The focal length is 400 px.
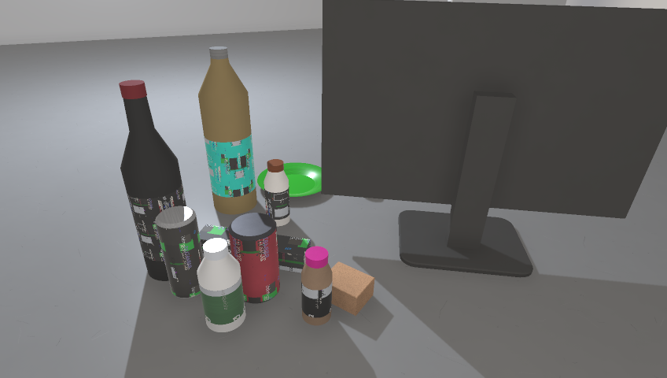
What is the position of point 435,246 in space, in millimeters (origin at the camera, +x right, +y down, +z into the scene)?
(180, 102, 703)

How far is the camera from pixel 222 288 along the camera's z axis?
50.6 centimetres

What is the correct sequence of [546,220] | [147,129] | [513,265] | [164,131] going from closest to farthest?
1. [147,129]
2. [513,265]
3. [546,220]
4. [164,131]

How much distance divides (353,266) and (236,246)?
0.21 meters

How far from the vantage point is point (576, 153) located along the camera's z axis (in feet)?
2.04

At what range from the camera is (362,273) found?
1.965 feet

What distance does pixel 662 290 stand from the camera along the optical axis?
63.2 centimetres

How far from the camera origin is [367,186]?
696mm

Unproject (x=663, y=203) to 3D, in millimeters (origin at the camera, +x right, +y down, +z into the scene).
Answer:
(724, 32, 874)

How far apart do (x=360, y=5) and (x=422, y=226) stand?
0.41 metres

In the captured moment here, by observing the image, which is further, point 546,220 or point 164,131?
point 164,131

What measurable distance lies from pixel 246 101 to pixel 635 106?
613mm

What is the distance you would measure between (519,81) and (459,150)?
0.430 ft

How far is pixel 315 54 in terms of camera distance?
225.2 centimetres

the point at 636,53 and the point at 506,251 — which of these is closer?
the point at 636,53

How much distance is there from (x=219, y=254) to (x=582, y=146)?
560 mm

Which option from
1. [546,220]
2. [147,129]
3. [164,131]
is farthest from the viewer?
[164,131]

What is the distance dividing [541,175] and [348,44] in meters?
0.37

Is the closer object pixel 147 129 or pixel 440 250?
pixel 147 129

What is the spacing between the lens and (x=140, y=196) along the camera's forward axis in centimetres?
55.2

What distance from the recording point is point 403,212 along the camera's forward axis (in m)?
0.80

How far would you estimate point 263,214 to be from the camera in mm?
577

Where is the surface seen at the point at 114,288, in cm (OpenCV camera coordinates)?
(-33.5, 15.2, 61.0)
